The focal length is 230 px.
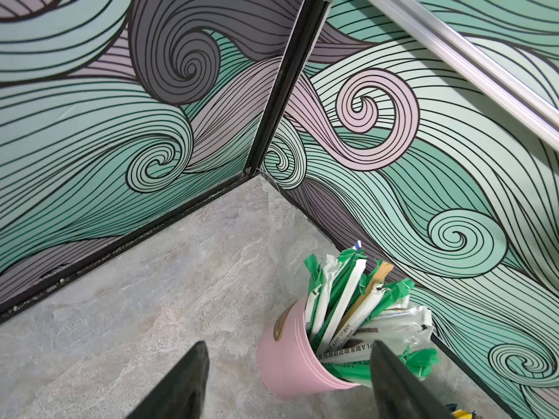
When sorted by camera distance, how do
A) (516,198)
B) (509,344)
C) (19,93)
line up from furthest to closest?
1. (509,344)
2. (516,198)
3. (19,93)

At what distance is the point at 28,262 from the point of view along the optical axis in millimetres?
317

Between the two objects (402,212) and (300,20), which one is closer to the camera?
(300,20)

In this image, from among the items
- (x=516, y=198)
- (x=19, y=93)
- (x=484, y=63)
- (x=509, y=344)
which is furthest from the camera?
(x=509, y=344)

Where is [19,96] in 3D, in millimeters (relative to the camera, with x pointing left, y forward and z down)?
(216, 208, -88)

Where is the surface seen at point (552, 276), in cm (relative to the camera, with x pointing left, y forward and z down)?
(-46.1, 37.2, 10.4)

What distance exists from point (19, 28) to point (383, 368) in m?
0.304

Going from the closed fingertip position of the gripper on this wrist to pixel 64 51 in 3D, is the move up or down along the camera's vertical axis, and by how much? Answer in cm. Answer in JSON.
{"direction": "up", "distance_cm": 17.8}

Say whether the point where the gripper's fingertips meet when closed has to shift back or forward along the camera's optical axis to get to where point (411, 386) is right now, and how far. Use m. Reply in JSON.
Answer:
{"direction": "back", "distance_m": 0.027}

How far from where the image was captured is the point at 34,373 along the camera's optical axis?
263 millimetres

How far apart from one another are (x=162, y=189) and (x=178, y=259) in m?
0.124

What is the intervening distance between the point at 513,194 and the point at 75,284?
0.657 meters

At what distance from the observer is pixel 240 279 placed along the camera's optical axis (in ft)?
1.362

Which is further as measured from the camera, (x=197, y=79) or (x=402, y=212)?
(x=402, y=212)

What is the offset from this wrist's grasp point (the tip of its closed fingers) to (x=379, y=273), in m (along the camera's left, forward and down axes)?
(-0.108, 0.163, 0.014)

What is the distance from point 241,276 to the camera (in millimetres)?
418

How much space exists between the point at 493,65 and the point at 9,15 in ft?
1.612

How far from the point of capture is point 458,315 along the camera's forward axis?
1.617 feet

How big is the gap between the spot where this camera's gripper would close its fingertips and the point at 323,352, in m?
0.241

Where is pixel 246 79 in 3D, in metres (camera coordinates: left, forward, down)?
(0.056, 0.411, -0.207)

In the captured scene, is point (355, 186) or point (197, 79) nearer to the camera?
point (197, 79)

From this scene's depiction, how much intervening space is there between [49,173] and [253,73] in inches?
12.19

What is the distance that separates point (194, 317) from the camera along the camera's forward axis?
0.353 m

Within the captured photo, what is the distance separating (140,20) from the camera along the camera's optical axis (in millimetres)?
236

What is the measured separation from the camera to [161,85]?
0.982 ft

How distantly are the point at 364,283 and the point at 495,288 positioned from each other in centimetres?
37.0

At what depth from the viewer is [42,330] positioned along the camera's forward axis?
285mm
